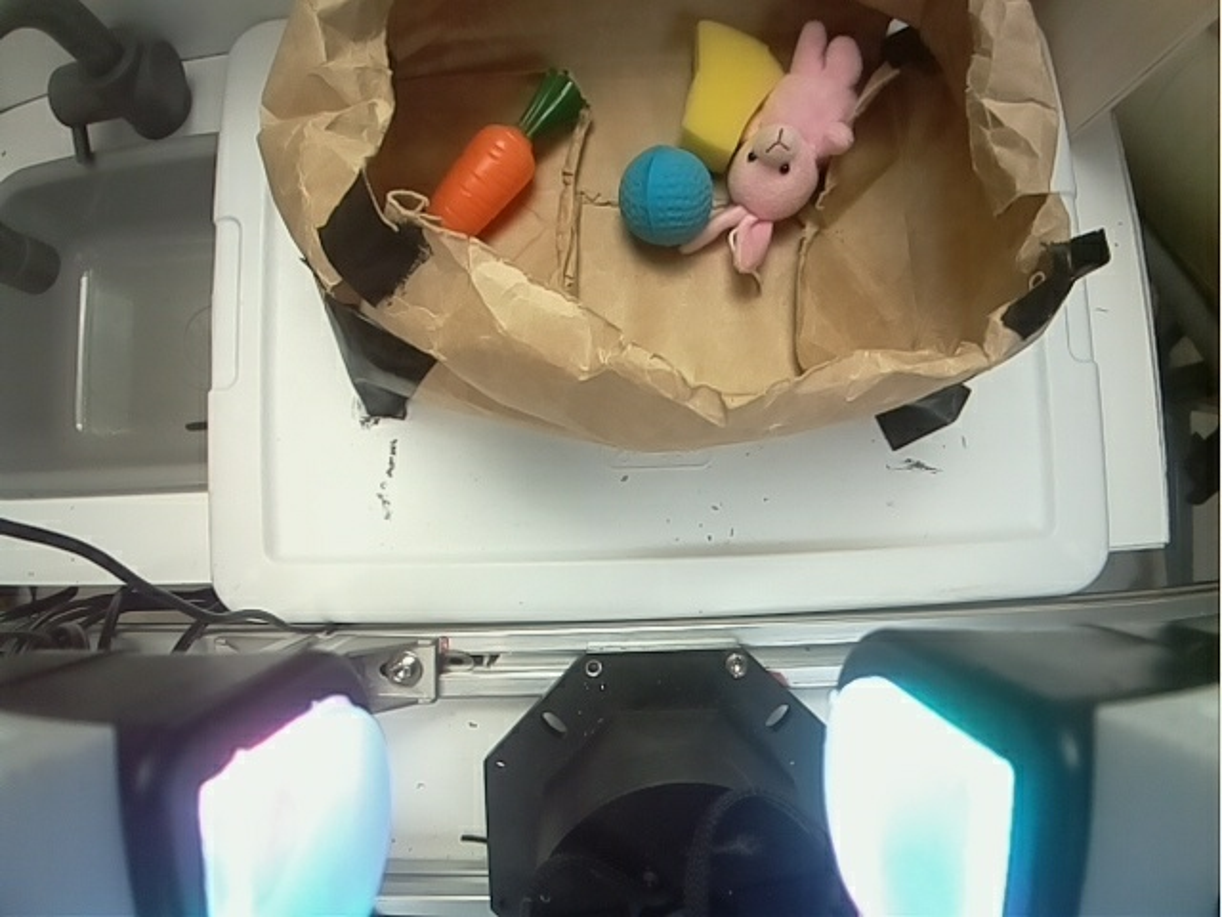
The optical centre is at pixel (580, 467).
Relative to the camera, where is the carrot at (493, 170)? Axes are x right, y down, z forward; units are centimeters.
(-3.7, -12.7, 26.7)
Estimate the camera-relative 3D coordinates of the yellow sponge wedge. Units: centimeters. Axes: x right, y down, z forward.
(6.8, -17.4, 26.5)
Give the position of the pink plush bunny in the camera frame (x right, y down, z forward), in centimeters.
(9.2, -14.2, 25.7)
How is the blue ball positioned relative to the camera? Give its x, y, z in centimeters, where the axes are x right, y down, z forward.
(3.6, -11.6, 25.3)
